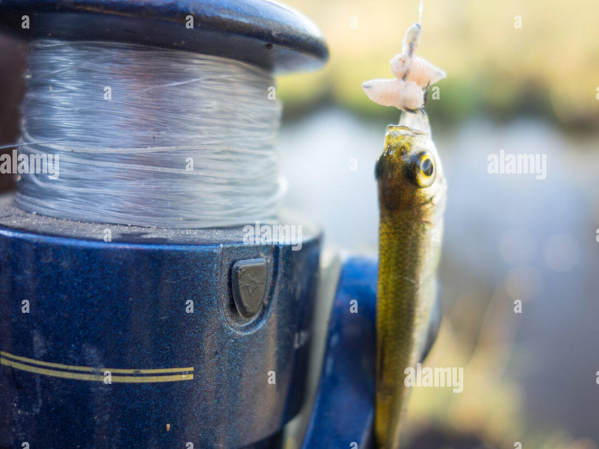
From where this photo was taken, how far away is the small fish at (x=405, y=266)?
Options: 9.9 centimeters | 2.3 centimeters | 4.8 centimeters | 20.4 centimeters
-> 9.9 centimeters
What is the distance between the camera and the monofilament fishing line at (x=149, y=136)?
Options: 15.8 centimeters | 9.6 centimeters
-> 9.6 centimeters
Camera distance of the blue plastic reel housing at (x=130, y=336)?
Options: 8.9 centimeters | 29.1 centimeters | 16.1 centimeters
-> 8.9 centimeters
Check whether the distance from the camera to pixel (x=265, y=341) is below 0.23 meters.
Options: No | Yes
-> Yes
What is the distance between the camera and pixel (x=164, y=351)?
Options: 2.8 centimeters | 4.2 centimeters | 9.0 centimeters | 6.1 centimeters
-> 9.0 centimeters
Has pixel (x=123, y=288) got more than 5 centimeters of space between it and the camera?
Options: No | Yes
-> Yes
